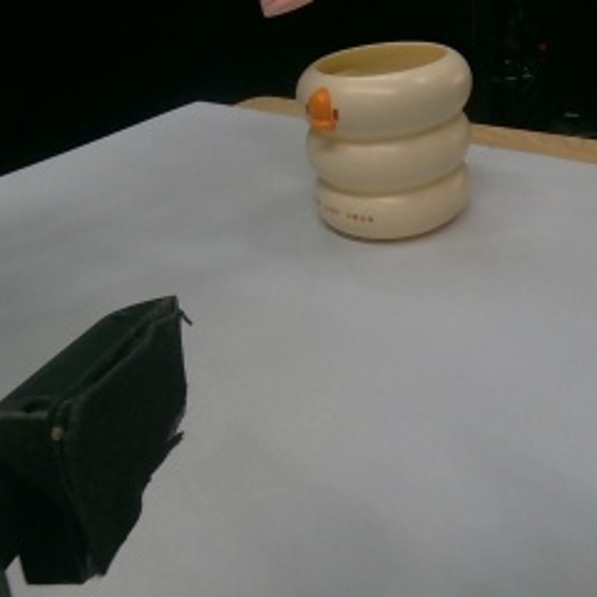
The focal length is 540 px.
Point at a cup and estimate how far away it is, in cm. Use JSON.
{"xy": [384, 93], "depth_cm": 28.3}
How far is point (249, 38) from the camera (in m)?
0.892
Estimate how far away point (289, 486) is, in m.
0.202
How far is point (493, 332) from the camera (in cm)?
25.8
